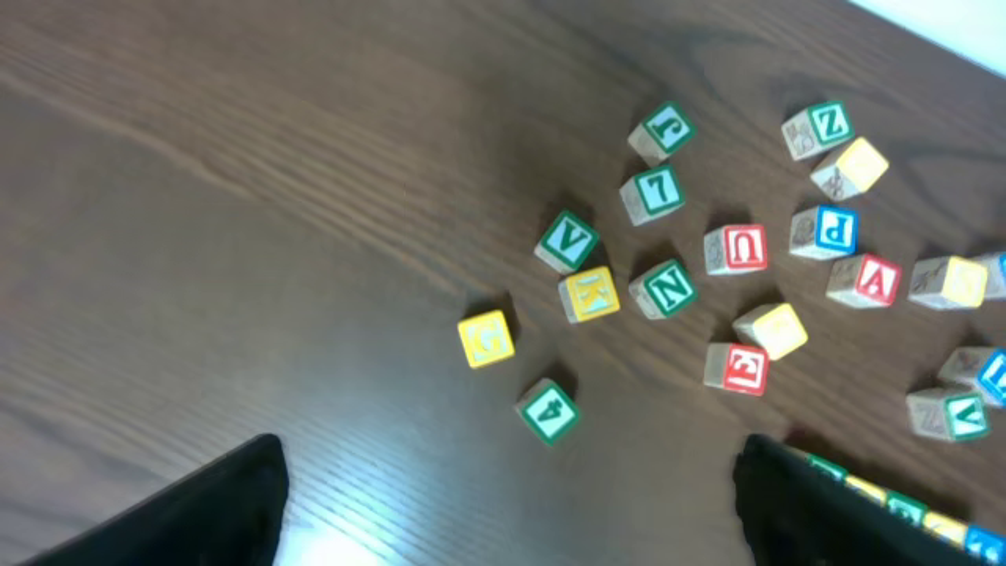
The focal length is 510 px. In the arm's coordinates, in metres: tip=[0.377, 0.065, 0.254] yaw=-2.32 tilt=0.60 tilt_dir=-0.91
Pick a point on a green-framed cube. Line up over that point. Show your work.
Green-framed cube: at (563, 249)
Where the gripper would land: (463, 382)
Gap right in the image ≈ 0.063 m
Gap up in the image ≈ 0.088 m
Image right, in the arm's axes = (cos(yaw), sin(yaw)) = (cos(-2.32), sin(-2.32)) = (-0.681, -0.732)
Image up, in the arm's axes = (-sin(yaw), cos(yaw)) = (0.732, -0.681)
Move = gap right × image right + gap up × image up = 0.063 × (-0.681, -0.732) + 0.088 × (0.732, -0.681) = (0.022, -0.106) m
Target = tip + move = (0.377, 0.065) + (0.022, -0.106) = (0.399, -0.041) m
Length of the move = √(0.022² + (-0.106)²) = 0.108 m
Lined up to begin with (within 0.02 m)? 0.108 ≥ 0.02, so no
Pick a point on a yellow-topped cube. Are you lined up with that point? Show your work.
Yellow-topped cube: at (483, 330)
Where the gripper would land: (463, 382)
Gap right in the image ≈ 0.011 m
Gap up in the image ≈ 0.034 m
Image right, in the arm's axes = (cos(yaw), sin(yaw)) = (cos(-2.32), sin(-2.32)) = (-0.681, -0.732)
Image up, in the arm's axes = (-sin(yaw), cos(yaw)) = (0.732, -0.681)
Move = gap right × image right + gap up × image up = 0.011 × (-0.681, -0.732) + 0.034 × (0.732, -0.681) = (0.017, -0.031) m
Target = tip + move = (0.377, 0.065) + (0.017, -0.031) = (0.394, 0.034) m
Length of the move = √(0.017² + (-0.031)²) = 0.035 m
Lined up (within 0.02 m)? 0.035 ≥ 0.02, so no
